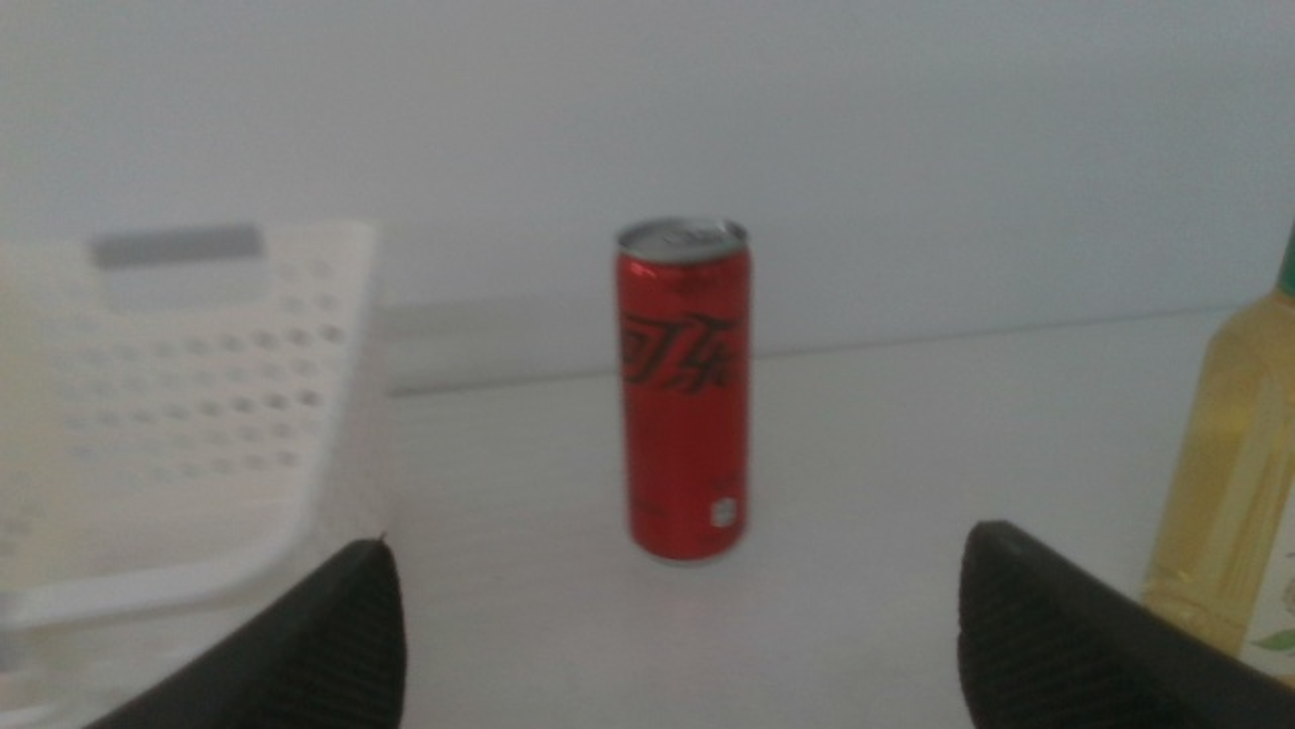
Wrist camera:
I'd like to know the width of the red can. I need it in inches. Number only.
2.0
What is the length of the red can at its widest or tallest, whichever is longer? I need it in inches. Number only.
5.8
